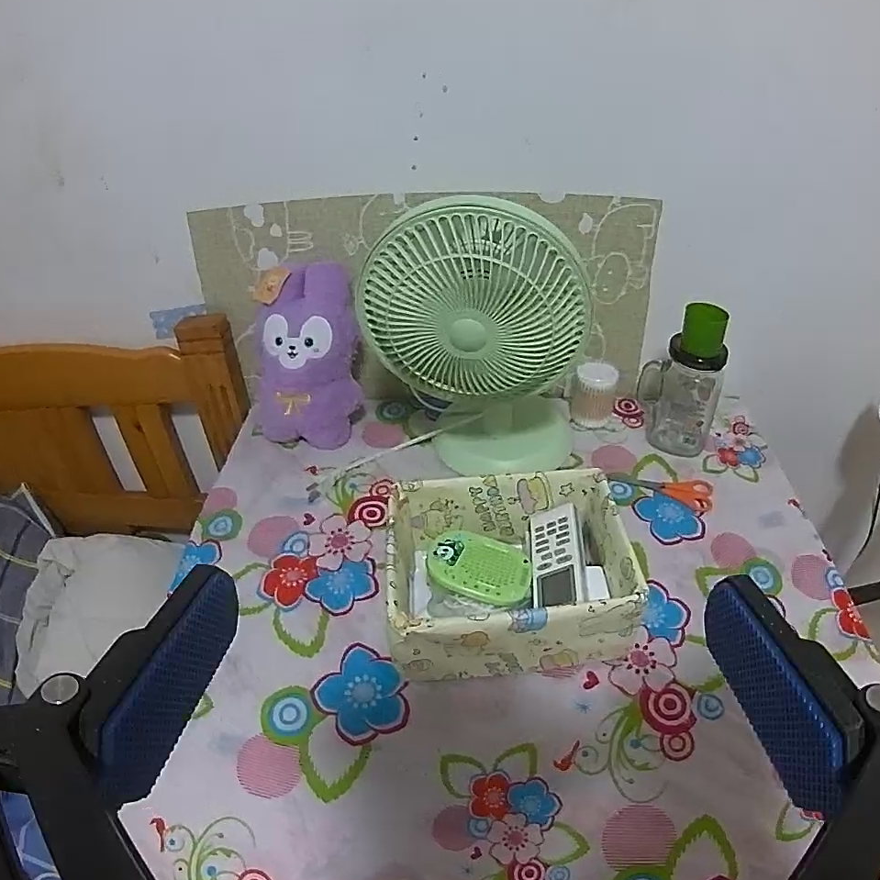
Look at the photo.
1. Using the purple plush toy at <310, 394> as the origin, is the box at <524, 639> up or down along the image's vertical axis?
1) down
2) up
1
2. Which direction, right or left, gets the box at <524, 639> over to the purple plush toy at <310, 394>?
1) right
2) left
2
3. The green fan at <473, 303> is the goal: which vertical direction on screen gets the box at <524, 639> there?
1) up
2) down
1
